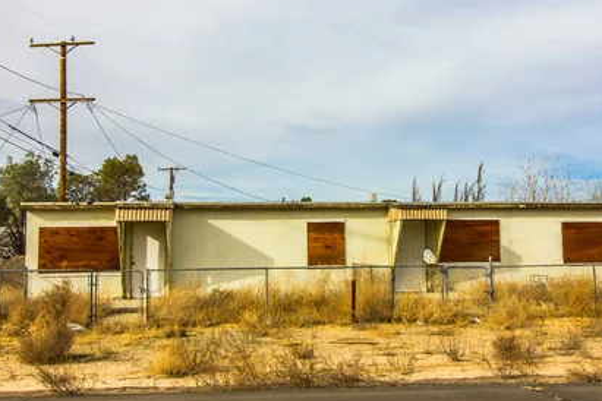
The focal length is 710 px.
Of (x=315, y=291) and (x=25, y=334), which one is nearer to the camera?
(x=25, y=334)

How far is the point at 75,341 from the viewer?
15.0m

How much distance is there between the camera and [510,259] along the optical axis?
22510 mm

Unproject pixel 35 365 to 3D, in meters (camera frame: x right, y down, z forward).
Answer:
(-4.43, 2.76, 12.20)

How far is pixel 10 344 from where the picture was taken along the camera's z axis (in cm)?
1483

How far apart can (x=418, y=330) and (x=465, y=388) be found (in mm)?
6671

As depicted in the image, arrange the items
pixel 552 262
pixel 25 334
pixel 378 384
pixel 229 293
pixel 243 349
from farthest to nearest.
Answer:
pixel 552 262
pixel 229 293
pixel 25 334
pixel 243 349
pixel 378 384

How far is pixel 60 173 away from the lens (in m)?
26.2

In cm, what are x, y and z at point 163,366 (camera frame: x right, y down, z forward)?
(-213, 258, 1123)

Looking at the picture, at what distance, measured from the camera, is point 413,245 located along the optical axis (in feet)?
74.2

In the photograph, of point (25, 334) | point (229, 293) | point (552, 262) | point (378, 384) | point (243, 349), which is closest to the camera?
point (378, 384)

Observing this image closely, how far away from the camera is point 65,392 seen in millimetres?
9794

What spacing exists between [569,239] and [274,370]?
15.1m

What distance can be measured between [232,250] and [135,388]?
38.5 feet

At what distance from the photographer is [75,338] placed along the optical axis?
15.3 meters

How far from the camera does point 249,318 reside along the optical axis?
677 inches

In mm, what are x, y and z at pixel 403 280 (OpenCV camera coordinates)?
(3227, 2509, 22340)

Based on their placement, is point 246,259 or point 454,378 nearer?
point 454,378

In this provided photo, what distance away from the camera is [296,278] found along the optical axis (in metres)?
21.7

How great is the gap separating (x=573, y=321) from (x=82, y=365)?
11916mm

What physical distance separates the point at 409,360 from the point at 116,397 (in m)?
4.98

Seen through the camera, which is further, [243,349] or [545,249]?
[545,249]

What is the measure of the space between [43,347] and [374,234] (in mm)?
12127
